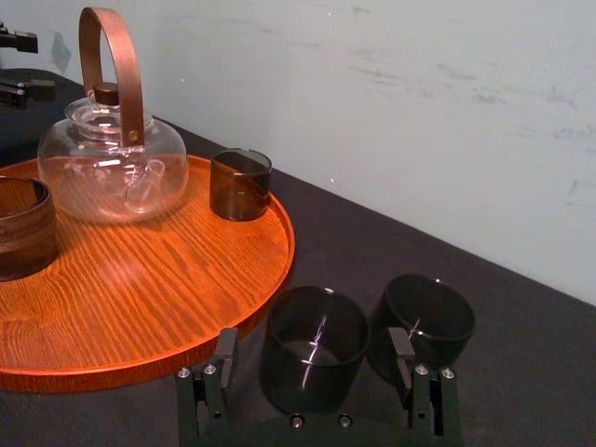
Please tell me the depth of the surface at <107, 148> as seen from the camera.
33.2 cm

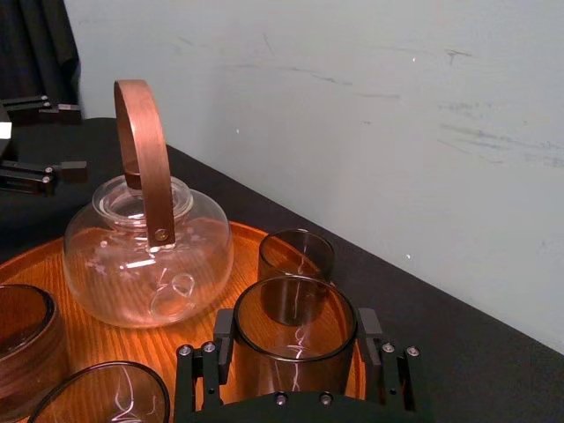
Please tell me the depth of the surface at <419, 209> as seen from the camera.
36.1 cm

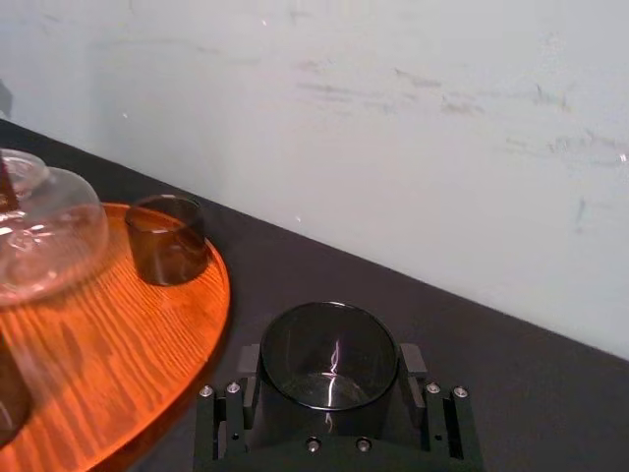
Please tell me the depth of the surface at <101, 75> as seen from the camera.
53.0 cm

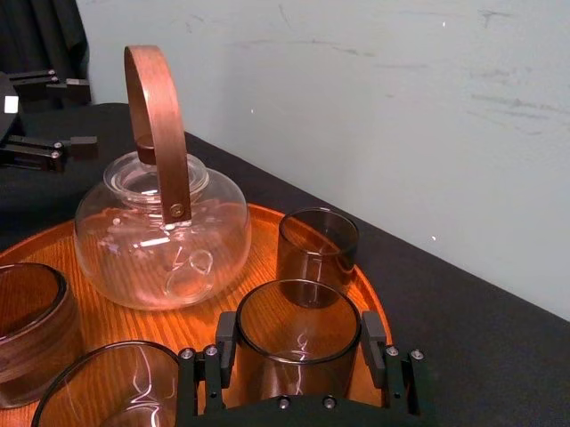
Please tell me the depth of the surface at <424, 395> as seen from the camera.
14.1 cm

